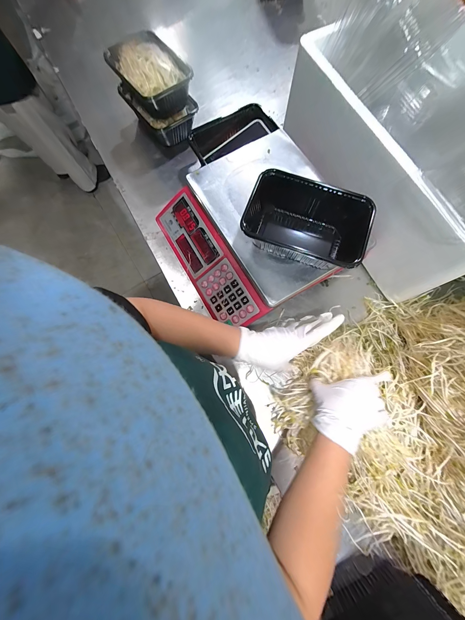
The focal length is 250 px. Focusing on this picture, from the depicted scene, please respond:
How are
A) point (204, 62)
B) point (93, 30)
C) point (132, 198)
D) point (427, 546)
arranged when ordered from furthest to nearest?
point (93, 30)
point (204, 62)
point (132, 198)
point (427, 546)

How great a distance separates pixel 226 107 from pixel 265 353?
66.2 centimetres

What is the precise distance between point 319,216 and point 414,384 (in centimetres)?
33.1

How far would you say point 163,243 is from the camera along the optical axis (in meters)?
0.540

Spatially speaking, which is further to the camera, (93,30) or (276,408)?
(93,30)

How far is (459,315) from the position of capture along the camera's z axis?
0.408 meters

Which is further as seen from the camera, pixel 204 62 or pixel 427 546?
pixel 204 62

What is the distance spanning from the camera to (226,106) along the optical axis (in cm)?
65.2

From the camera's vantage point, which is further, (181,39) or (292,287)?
(181,39)

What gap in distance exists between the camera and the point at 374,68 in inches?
14.64

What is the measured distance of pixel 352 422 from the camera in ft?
1.124

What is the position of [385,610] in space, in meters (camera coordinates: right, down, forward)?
(0.190, 0.372, 0.307)

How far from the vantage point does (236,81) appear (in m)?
0.657

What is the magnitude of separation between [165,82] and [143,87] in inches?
1.89

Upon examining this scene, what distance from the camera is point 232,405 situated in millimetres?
306

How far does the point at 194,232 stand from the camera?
0.482 meters

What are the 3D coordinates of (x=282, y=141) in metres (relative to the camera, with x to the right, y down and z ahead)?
(0.095, -0.318, 0.468)

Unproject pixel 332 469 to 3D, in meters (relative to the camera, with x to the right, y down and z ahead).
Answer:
(0.125, 0.199, 0.310)

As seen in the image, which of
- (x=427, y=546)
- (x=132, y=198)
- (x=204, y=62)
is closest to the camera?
(x=427, y=546)

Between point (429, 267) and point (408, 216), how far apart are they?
0.279 feet

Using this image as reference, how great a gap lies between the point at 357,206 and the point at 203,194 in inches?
10.42

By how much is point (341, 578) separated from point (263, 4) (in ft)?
4.413

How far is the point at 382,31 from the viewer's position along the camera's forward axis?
0.345m
